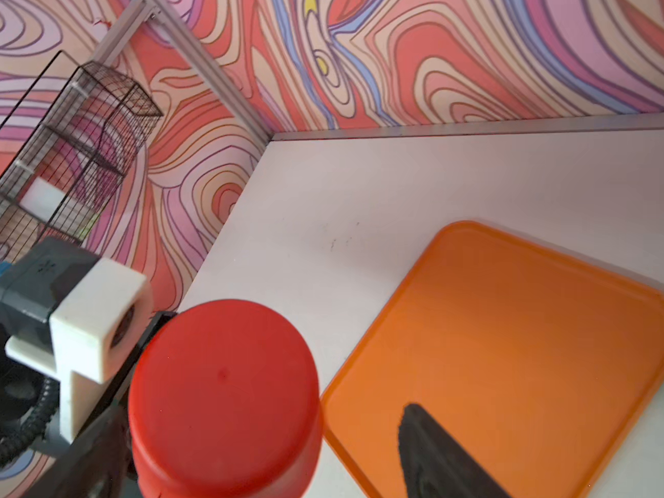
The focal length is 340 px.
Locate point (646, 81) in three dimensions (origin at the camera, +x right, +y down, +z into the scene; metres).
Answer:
(0.341, -0.175, 0.448)

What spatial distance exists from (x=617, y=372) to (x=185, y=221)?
73.1cm

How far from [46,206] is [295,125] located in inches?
21.24

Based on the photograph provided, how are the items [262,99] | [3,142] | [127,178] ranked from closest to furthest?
1. [3,142]
2. [127,178]
3. [262,99]

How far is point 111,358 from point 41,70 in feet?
2.129

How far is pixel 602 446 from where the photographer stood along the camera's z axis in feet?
1.126

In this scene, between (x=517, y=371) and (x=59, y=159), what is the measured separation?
2.371 ft

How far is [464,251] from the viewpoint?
0.473 m

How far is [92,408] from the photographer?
0.154 m

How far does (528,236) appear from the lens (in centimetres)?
45.1

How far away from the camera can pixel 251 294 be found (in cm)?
62.7

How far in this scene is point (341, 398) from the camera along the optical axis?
458 mm

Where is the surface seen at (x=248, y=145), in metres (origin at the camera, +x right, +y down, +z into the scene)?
(-0.219, -0.250, 0.852)

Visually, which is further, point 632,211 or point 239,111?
point 239,111

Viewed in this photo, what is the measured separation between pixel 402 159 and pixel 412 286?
0.219 metres

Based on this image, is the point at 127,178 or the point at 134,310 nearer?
the point at 134,310

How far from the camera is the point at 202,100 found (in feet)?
2.405

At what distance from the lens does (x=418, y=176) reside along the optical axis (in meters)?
0.566

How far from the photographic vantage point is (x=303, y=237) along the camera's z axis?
2.058 feet

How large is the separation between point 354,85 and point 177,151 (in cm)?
40.0

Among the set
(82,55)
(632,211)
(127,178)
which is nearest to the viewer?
(632,211)

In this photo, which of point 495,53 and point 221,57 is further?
point 221,57

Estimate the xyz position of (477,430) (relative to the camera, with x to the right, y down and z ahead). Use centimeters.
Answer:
(13.7, 16.6, 38.4)
